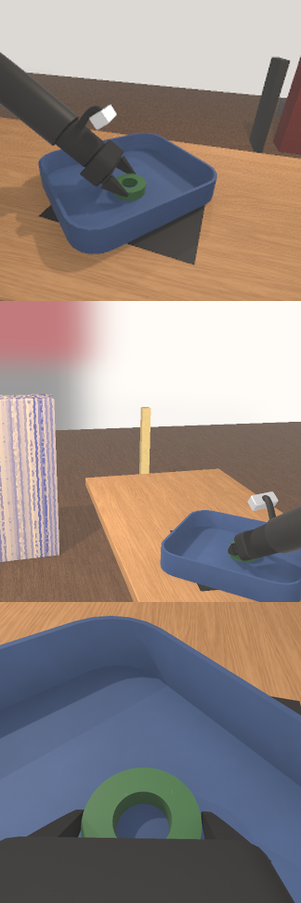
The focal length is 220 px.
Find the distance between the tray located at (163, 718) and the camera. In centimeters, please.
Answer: Around 18.7 centimetres.
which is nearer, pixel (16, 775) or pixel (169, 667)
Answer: Pixel (16, 775) is closest.
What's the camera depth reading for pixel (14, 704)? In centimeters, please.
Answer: Around 19.3 centimetres.
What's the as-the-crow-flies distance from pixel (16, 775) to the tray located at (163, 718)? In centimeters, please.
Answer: Looks like 11.6 centimetres.
